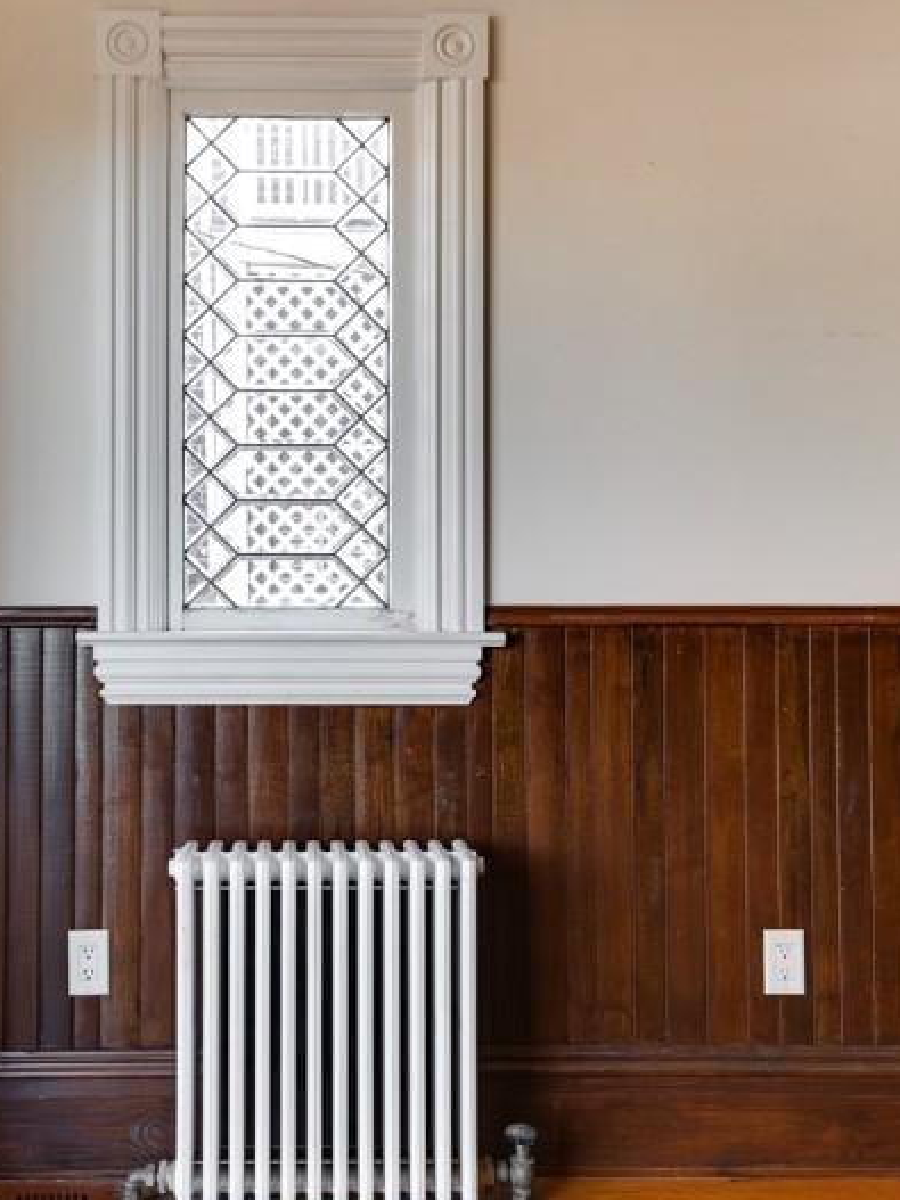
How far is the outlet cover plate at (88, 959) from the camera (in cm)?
216.4
